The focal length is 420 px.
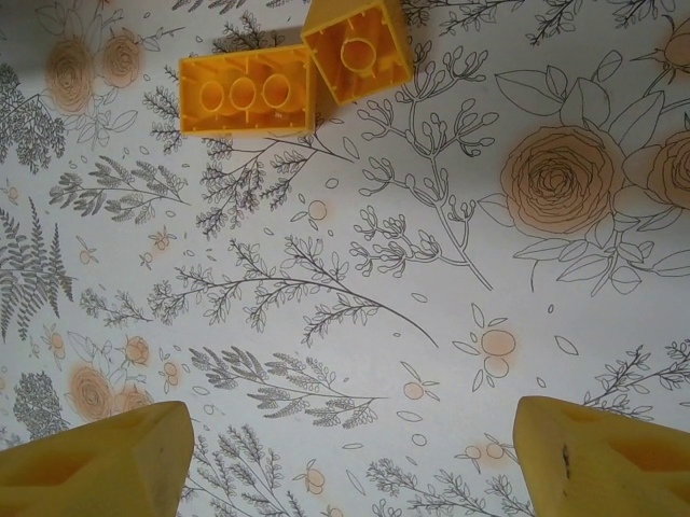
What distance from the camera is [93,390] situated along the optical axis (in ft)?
0.88

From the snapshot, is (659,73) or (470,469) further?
(470,469)

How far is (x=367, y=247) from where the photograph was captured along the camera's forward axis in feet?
0.60

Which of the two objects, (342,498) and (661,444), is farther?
(342,498)

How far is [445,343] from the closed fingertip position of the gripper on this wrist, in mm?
90

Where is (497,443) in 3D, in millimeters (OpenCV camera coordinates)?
(61, 76, 172)

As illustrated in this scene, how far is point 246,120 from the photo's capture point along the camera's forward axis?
0.18 meters

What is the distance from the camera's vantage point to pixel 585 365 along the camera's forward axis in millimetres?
155

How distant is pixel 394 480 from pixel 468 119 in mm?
161

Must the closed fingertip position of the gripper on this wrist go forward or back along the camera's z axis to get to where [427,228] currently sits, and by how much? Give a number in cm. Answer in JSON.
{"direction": "forward", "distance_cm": 7.8}

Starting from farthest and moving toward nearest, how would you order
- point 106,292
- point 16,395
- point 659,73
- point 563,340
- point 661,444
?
point 16,395, point 106,292, point 563,340, point 659,73, point 661,444

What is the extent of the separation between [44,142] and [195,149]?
11.7 centimetres

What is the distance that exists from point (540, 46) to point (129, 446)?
0.551 ft

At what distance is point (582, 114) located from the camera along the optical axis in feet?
0.48

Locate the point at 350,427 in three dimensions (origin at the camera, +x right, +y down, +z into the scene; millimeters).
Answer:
(1, 79, 197)

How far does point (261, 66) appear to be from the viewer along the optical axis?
6.73 inches

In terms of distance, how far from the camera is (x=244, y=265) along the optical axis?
20.8 cm

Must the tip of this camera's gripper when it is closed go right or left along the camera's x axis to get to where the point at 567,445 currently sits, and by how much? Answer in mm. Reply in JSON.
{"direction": "right", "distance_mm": 37}

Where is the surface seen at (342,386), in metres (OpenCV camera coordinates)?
(-0.003, 0.060, 0.196)

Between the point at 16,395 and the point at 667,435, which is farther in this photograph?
the point at 16,395

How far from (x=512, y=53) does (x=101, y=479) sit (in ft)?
0.56

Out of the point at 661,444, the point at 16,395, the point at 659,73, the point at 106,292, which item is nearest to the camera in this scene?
the point at 661,444

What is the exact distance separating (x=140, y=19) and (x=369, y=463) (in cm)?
24.8

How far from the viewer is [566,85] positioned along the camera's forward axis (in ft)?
0.48

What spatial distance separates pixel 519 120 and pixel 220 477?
0.768 feet

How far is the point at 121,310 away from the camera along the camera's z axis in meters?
0.25

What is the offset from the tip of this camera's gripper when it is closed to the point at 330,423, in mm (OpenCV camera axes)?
(-10, 44, 108)
